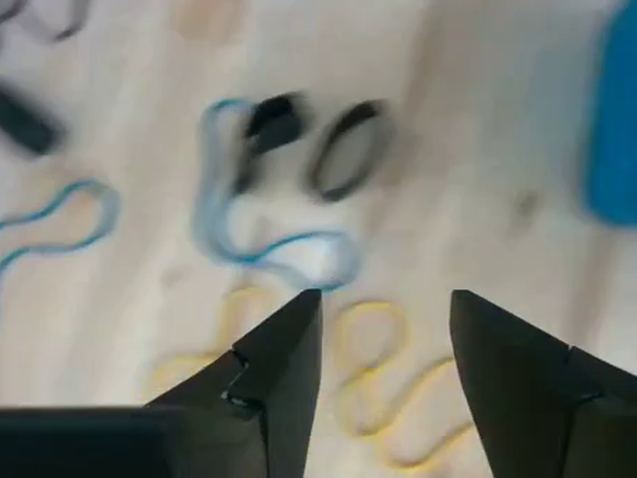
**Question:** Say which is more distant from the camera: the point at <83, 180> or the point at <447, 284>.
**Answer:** point at <83, 180>

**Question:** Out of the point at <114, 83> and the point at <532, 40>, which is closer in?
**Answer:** point at <532, 40>

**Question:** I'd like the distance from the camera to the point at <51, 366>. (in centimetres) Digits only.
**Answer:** 25.3

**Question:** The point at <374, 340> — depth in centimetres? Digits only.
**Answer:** 22.7

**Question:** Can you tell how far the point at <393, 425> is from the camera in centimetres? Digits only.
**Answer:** 22.2

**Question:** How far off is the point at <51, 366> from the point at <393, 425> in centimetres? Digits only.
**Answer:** 18.2

